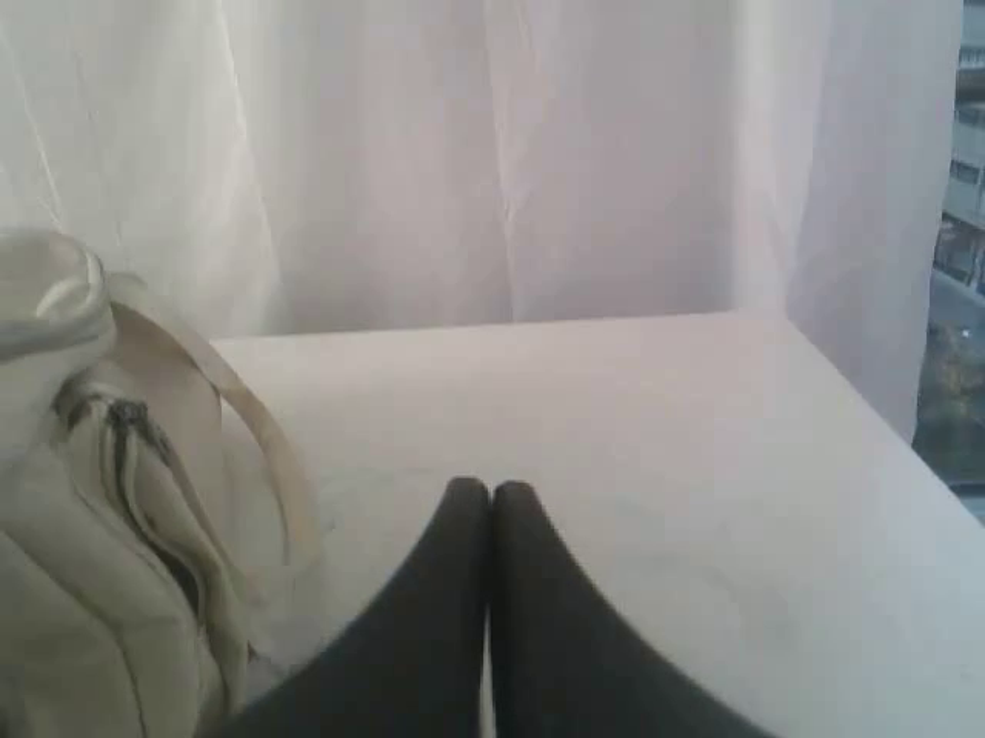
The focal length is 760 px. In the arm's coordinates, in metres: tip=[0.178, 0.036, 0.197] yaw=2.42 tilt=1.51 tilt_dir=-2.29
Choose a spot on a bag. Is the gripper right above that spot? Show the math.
Bag: pixel (128, 638)
Going straight down, the gripper lands: below the image
Error right in the image ~ -0.132 m
Error up in the image ~ 0.098 m
Image right, in the arm's axes = (cos(yaw), sin(yaw)) = (cos(2.42), sin(2.42)) = (-0.751, 0.661)
Image up, in the arm's axes = (-sin(yaw), cos(yaw)) = (-0.661, -0.751)
Move = error right * image right + error up * image up = -0.132 * (-0.751, 0.661) + 0.098 * (-0.661, -0.751) = (0.034, -0.161) m
Goal = tip + move = (0.178, 0.036) + (0.034, -0.161) = (0.212, -0.125) m
Distance to move = sqrt(0.034**2 + (-0.161)**2) = 0.165 m
Lined up (within 0.02 m)? 0.165 >= 0.02, so no
